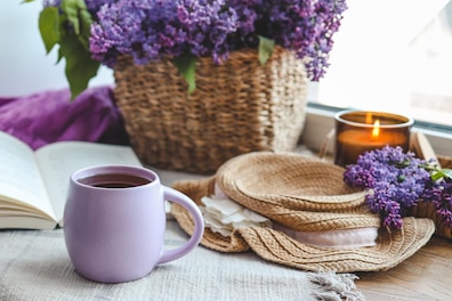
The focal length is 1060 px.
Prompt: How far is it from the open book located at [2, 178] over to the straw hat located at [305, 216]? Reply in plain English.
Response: Best guess: 1.1ft.

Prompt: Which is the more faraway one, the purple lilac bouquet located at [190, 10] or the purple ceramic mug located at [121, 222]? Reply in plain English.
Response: Looks like the purple lilac bouquet.

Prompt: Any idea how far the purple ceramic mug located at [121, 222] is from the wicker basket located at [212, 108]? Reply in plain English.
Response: Close to 1.1ft.

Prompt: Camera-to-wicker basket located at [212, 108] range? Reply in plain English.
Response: Around 4.3ft.

